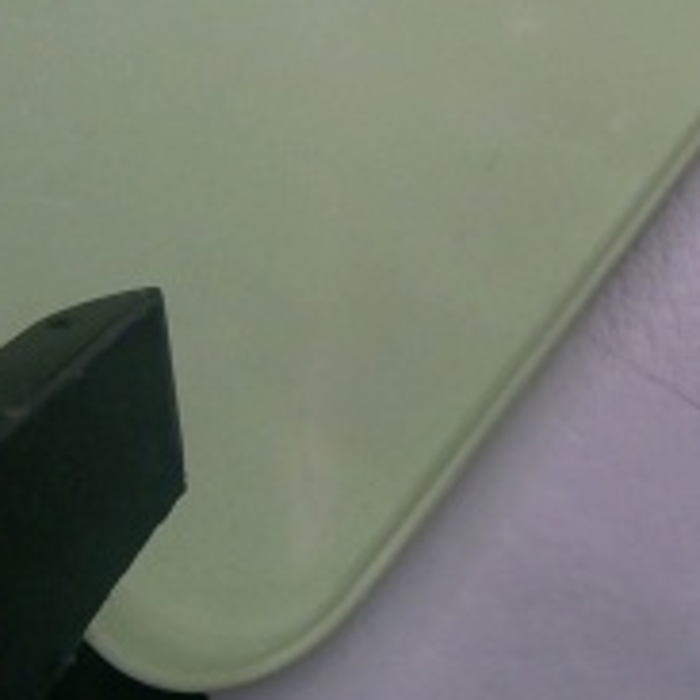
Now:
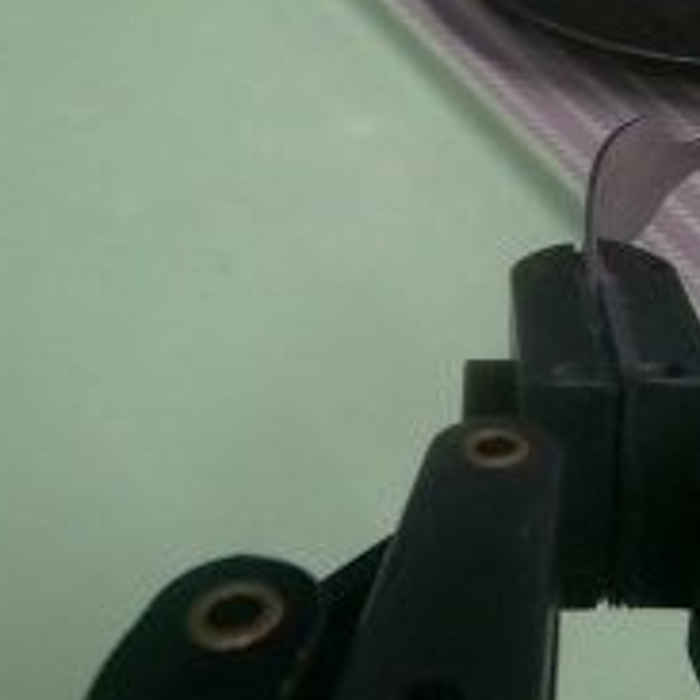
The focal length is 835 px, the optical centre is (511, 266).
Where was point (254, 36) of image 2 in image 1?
out of view
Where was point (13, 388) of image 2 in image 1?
[138, 44]
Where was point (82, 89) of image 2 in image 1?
out of view
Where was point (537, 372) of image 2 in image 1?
on the gripper
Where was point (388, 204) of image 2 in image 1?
out of view
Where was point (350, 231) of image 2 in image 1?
out of view
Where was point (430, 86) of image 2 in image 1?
out of view
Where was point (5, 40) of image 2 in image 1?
out of view
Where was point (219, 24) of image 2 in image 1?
out of view
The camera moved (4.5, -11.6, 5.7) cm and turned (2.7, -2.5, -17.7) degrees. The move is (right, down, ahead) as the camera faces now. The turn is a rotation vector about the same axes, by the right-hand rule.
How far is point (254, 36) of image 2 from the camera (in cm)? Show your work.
Match in image 1: out of view, so can't triangulate
Depth ~ 27.7 cm
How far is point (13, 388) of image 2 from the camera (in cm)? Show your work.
Match in image 1: (138, 44)
Lens distortion: small
Corrected for the turn = (138, 44) rotated by (-2.7, 2.5, 17.7) degrees = (261, -6)
Parallax in y = -6 - 388 = -394 px
Pixels from centre = -6 - 266 = -272 px
Depth = (focal length * move down - pixels from centre * move ahead) / parallax = (835 * (-11.6) - (-272) * 5.7) / (-394) = (-9686 - (-1550.4)) / (-394) = -8135.6 / (-394) = 20.6 cm
